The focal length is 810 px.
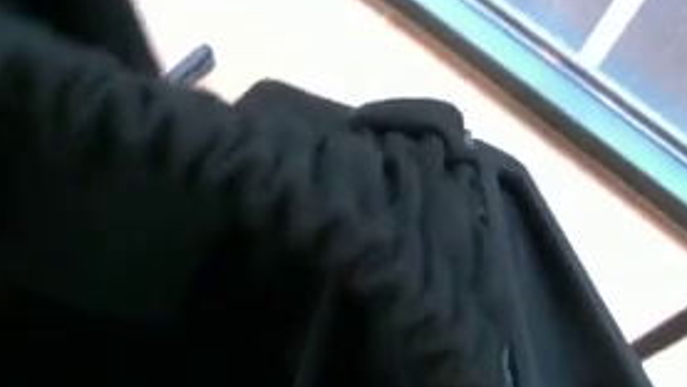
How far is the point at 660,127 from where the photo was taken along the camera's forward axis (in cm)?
119.7

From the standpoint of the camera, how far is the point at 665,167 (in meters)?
1.18

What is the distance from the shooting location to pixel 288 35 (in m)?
1.30

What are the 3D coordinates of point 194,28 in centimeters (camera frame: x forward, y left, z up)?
(130.5, 23.7, 26.4)

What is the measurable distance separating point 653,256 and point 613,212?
0.291 ft

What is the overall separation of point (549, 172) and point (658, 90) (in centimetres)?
20.1

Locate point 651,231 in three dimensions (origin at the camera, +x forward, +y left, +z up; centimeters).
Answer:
(121.0, -47.0, -5.8)

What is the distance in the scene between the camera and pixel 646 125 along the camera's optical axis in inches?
47.37

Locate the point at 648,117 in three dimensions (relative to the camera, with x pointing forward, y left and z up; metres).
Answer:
(1.200, -0.462, 0.115)

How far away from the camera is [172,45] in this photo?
1.30 metres

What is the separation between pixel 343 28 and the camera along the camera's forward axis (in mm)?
1307

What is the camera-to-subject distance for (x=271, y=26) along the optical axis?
4.293ft

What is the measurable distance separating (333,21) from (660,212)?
0.60m

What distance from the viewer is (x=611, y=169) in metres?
1.24

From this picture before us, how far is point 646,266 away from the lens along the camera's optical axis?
1189mm
